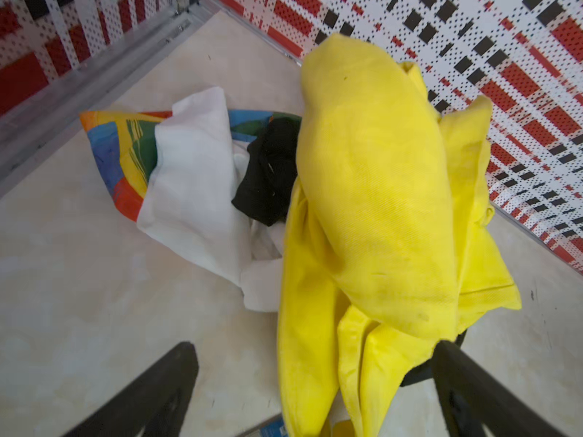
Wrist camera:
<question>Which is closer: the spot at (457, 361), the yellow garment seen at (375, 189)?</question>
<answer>the spot at (457, 361)</answer>
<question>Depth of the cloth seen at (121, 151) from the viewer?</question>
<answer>0.223 m</answer>
